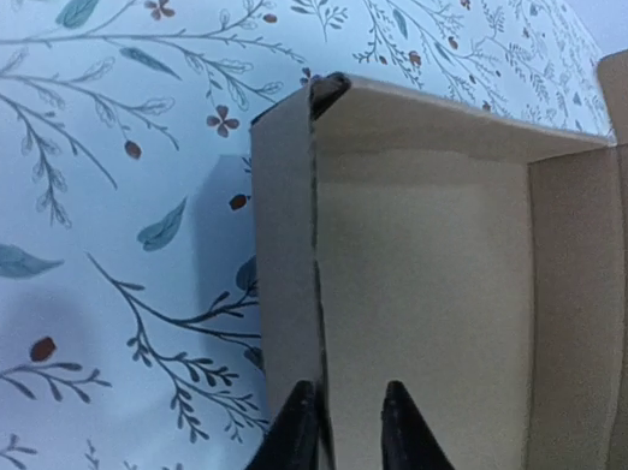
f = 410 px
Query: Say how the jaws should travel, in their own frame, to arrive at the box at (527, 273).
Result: 0.112 m to the right, 0.062 m down, 0.133 m forward.
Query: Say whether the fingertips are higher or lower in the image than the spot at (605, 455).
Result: Higher.
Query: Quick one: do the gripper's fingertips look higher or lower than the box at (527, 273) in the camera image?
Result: Lower.
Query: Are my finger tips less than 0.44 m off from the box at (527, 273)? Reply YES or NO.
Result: YES.
